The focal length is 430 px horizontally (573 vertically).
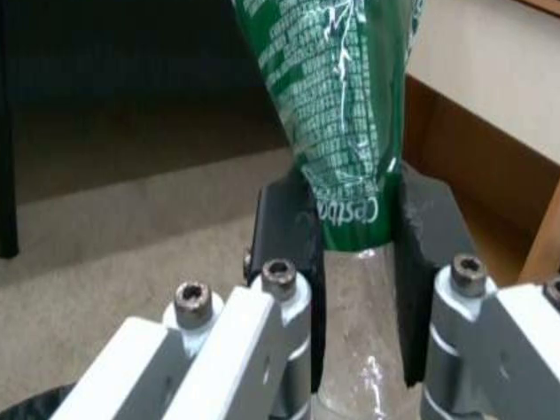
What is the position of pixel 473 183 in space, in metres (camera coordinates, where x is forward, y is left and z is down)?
(1.014, -0.469, -0.047)

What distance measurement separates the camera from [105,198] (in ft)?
2.582

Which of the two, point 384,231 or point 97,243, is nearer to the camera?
point 384,231

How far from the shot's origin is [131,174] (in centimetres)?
86.1

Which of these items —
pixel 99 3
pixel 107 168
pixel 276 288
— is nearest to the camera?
pixel 276 288

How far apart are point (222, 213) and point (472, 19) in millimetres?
517

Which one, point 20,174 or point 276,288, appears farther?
point 20,174

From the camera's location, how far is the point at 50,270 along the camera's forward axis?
0.646 m

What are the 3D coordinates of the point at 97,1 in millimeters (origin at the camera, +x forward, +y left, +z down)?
(582, 243, -210)

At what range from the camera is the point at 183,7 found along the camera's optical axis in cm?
66.1

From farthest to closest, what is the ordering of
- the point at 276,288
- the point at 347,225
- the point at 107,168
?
the point at 107,168
the point at 347,225
the point at 276,288

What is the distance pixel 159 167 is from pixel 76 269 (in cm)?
28.2

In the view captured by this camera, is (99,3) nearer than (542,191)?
Yes

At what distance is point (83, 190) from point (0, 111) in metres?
0.247

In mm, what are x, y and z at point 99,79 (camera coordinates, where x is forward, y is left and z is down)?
(624, 256, -140)

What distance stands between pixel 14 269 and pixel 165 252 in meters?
0.209

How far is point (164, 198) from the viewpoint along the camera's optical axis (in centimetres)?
83.6

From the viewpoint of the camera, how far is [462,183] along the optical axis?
1.035 m

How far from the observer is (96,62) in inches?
24.15

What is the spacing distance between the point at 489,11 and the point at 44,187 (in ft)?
2.531

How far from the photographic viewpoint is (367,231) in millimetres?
109

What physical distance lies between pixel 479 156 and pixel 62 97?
2.844 feet

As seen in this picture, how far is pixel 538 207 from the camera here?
905 mm
